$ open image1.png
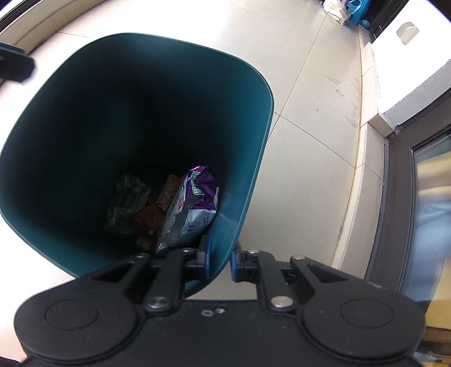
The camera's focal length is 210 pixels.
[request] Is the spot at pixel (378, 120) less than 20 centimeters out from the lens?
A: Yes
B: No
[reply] B
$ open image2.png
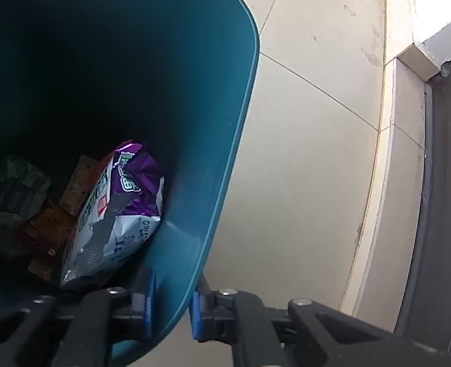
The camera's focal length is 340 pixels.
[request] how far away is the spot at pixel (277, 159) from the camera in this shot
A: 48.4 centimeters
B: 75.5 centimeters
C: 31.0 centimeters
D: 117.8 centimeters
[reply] A
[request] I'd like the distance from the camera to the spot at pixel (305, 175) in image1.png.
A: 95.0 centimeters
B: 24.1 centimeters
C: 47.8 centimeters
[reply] C
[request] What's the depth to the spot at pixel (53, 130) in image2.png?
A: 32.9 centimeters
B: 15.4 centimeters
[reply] A
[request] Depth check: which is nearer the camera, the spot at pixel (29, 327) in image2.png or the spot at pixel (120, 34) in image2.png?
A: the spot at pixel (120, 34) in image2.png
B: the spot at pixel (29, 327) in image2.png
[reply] B
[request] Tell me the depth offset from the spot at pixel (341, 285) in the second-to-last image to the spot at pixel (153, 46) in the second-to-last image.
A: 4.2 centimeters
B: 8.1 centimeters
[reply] B
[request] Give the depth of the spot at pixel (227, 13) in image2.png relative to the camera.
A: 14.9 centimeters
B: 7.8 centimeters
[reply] A
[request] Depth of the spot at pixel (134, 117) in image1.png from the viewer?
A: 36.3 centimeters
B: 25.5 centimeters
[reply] B
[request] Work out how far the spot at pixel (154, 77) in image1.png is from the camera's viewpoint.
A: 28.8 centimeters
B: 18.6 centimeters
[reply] B
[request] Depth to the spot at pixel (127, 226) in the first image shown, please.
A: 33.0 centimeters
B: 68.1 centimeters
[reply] A
